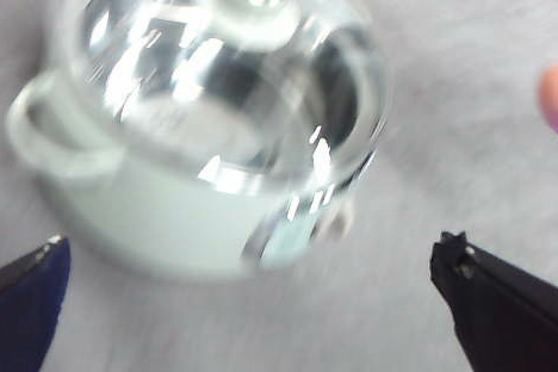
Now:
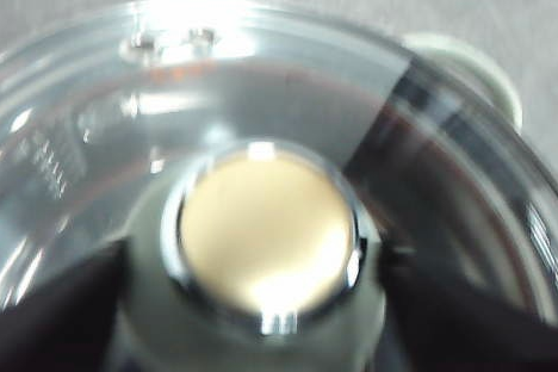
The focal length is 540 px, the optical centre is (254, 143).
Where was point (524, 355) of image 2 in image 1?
on the gripper
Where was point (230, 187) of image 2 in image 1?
out of view
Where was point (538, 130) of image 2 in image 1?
[389, 93]
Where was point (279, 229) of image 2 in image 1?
out of view
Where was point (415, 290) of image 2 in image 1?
on the gripper
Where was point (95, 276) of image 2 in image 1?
on the gripper
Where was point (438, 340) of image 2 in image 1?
on the gripper
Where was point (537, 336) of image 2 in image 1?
on the gripper
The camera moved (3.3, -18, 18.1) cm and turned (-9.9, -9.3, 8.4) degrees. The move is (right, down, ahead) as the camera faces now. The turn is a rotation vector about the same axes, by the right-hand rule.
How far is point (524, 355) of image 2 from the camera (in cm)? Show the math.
In image 1: it moves with the camera, so can't triangulate
Estimated depth: about 7.8 cm
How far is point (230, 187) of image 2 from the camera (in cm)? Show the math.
In image 1: out of view, so can't triangulate
Estimated depth: about 13.1 cm
